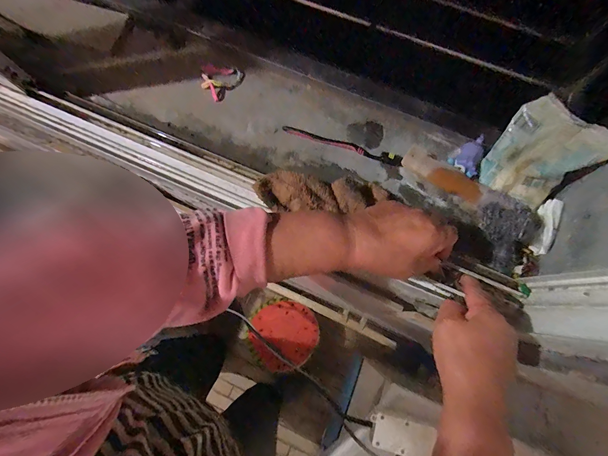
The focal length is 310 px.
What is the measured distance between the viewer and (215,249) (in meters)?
0.276

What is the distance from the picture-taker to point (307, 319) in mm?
1079

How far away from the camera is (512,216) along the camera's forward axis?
1.271 ft

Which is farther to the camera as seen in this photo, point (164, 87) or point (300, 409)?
point (300, 409)

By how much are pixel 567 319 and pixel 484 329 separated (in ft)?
0.325

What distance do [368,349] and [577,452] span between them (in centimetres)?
63.4

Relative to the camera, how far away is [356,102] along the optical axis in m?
0.494

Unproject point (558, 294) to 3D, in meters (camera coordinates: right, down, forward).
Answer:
(0.283, 0.074, 0.345)

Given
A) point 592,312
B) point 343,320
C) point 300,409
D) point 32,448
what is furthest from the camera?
point 300,409

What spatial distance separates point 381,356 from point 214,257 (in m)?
0.958

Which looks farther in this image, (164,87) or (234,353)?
(234,353)

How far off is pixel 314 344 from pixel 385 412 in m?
0.578

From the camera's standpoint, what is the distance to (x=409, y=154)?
18.29 inches

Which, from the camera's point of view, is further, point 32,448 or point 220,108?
point 220,108

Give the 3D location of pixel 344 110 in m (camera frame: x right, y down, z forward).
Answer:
(0.065, -0.187, 0.492)

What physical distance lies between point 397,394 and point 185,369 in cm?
79.8

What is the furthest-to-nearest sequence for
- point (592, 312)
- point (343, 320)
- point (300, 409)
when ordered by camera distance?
point (300, 409), point (343, 320), point (592, 312)

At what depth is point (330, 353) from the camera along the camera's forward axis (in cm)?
119.1

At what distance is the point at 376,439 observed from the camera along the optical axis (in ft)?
1.637

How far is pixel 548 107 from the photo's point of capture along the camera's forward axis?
390mm

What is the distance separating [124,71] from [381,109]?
0.420m

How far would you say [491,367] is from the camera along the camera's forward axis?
28.5cm

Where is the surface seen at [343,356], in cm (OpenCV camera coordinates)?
(15.0, 48.9, 117.6)
